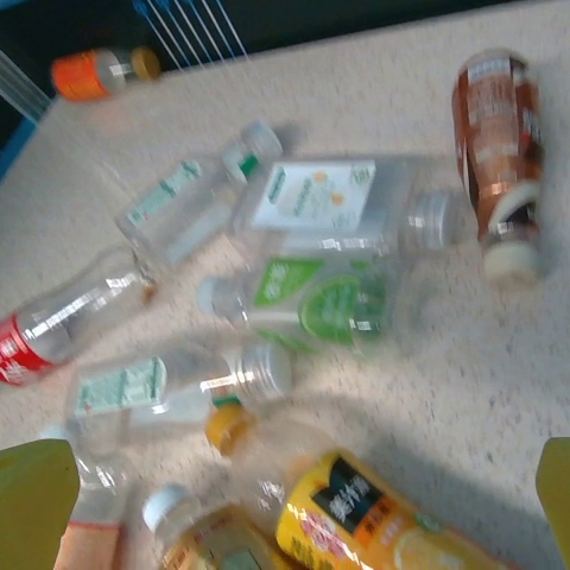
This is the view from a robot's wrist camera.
If the robot picked up the orange juice bottle near [311, 495], which horizontal direction would it need to carry it to reach the brown bottle near [495, 97]? Answer: right
Is 20 inches forward too far, in the sense that the gripper's fingertips would go past the brown bottle near [495, 97]? Answer: yes
Judging by the image, which way, down or up, should the orange juice bottle near [311, 495] go to reach the brown bottle near [495, 97]? Answer: up
